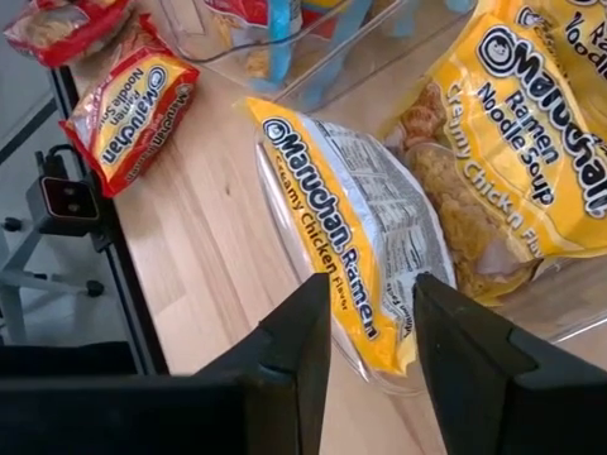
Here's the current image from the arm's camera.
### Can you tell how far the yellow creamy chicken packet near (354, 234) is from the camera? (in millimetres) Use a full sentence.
The yellow creamy chicken packet near (354, 234) has a depth from the camera of 174 mm.

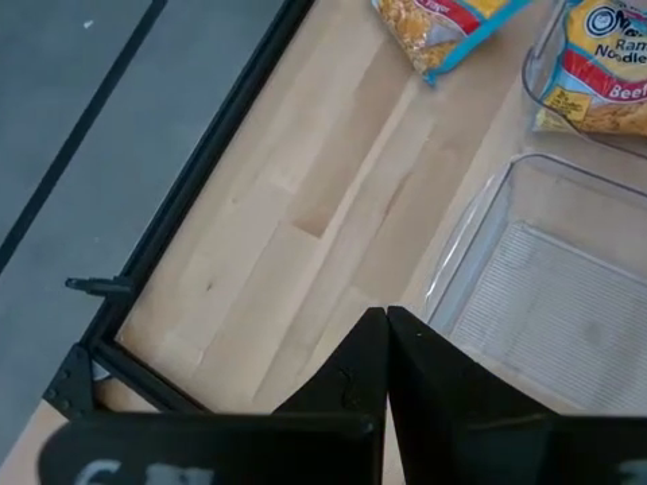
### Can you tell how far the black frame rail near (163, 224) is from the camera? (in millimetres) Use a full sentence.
The black frame rail near (163, 224) has a depth from the camera of 447 mm.

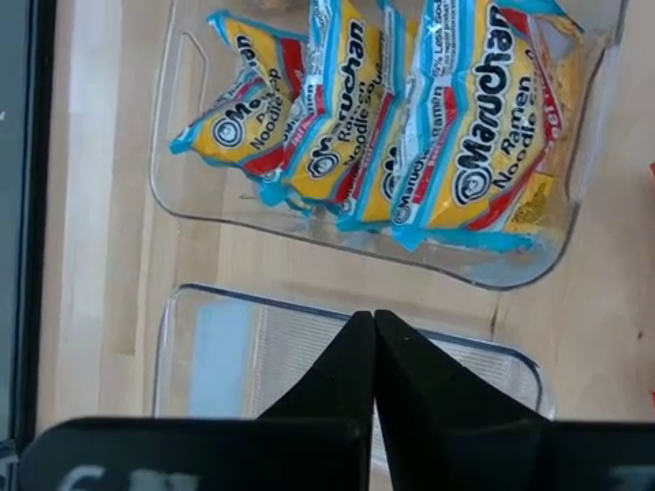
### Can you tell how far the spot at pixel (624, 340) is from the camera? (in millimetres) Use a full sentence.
The spot at pixel (624, 340) has a depth from the camera of 278 mm.

